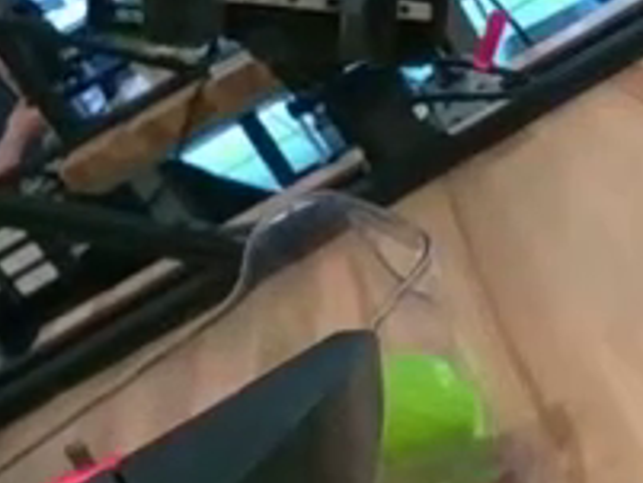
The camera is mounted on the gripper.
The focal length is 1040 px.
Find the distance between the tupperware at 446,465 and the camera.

38 cm

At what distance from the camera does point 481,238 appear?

61 cm

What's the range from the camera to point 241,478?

8 cm

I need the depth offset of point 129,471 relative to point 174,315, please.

-71 cm

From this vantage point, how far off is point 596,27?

75 cm

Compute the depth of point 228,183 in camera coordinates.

169 cm

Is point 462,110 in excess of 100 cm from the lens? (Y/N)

N

